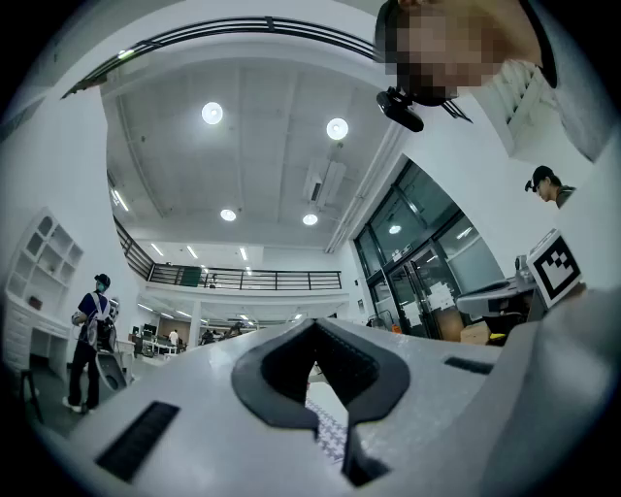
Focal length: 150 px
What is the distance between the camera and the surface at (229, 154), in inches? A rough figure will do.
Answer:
150 in
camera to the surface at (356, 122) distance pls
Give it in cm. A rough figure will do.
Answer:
341 cm
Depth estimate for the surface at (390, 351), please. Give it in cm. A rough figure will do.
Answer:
6 cm
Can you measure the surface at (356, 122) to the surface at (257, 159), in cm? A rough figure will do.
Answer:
322 cm
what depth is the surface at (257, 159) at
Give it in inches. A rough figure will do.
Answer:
163 in
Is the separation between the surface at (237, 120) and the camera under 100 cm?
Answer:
no
